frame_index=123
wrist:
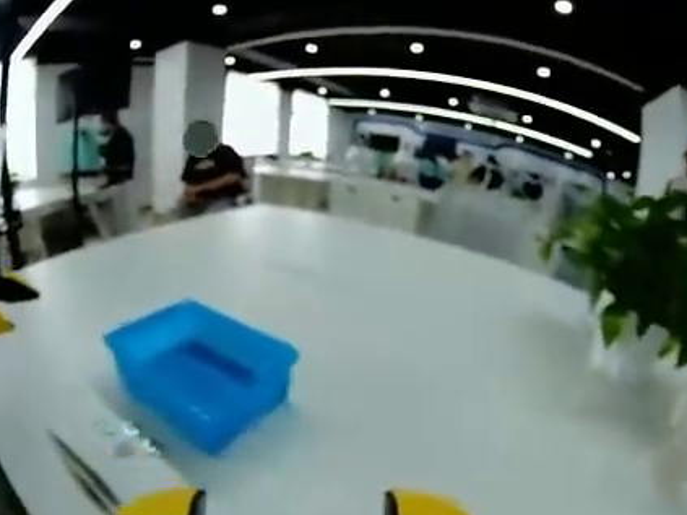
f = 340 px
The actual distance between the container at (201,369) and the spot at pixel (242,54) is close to 469cm.
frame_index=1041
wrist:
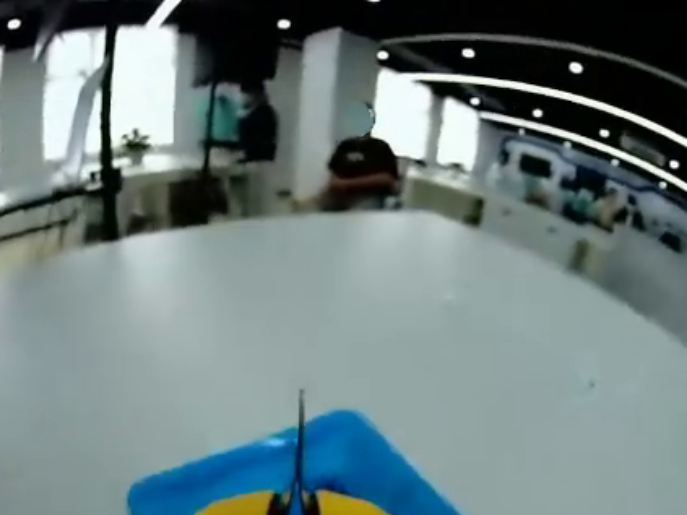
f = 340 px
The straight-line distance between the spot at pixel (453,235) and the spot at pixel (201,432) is 82cm.
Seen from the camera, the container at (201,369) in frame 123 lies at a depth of 33cm.
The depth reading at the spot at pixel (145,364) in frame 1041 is 25cm.
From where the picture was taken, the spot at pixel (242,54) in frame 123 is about 387cm away.
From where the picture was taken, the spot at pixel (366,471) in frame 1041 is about 16cm away.
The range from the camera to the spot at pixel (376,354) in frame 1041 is 32cm.
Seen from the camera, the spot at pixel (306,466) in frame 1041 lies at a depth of 16cm.
